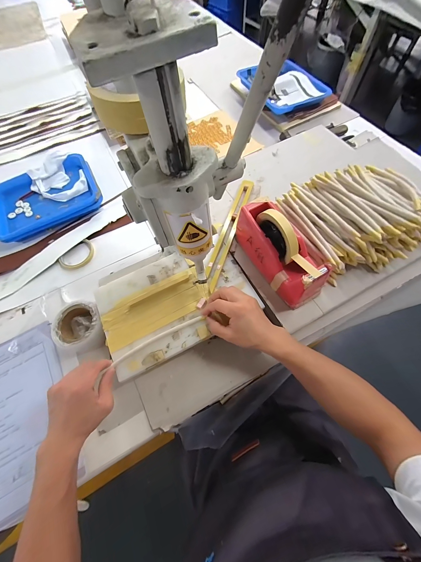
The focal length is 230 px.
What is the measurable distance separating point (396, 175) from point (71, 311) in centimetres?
75.2

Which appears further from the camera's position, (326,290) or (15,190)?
(15,190)

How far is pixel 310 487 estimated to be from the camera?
27.6 centimetres

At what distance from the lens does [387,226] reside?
387 mm

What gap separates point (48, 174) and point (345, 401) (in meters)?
0.890

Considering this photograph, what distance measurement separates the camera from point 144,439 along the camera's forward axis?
0.411 metres

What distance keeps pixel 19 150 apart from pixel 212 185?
0.873 m

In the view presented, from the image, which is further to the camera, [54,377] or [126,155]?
[54,377]

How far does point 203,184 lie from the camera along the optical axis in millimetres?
225

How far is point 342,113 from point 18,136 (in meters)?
1.094

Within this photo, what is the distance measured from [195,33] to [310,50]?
7.946ft

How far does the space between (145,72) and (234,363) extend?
1.456 feet

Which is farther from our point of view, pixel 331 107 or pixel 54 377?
pixel 331 107

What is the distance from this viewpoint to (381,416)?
345 millimetres

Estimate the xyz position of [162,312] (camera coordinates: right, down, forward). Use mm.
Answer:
(-95, 62, 443)

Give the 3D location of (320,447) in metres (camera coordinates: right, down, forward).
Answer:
(0.224, 0.338, 0.457)

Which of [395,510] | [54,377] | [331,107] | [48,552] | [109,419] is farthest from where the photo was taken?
[331,107]

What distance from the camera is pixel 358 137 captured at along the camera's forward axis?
646 mm

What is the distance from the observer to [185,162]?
0.689ft

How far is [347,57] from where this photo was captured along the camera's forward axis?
1.513 metres

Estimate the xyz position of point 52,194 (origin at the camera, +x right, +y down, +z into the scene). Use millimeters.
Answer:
(-439, -239, 624)

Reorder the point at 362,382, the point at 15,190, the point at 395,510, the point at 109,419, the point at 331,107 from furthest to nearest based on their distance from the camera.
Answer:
the point at 331,107 → the point at 15,190 → the point at 109,419 → the point at 362,382 → the point at 395,510

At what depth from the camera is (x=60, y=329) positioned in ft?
1.506
